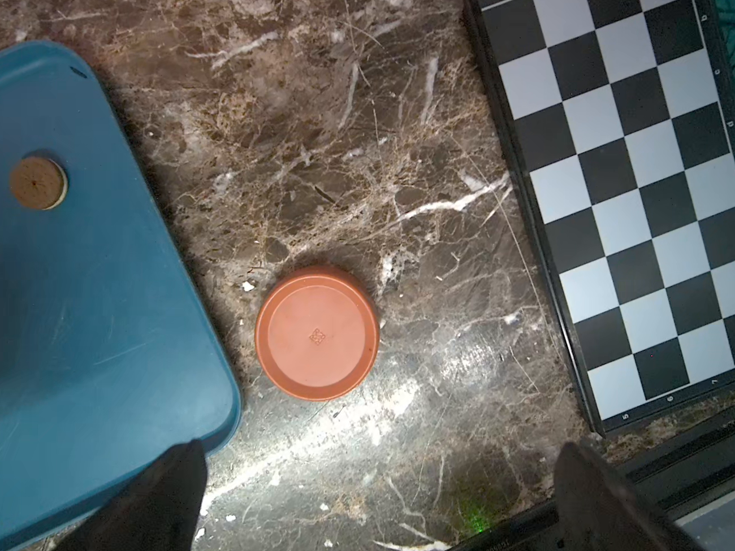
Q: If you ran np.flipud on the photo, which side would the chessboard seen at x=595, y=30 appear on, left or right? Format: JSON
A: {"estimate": "right"}
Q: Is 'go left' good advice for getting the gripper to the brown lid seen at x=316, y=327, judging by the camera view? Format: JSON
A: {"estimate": "yes"}
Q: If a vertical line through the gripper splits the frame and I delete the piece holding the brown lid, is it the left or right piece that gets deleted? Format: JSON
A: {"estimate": "left"}
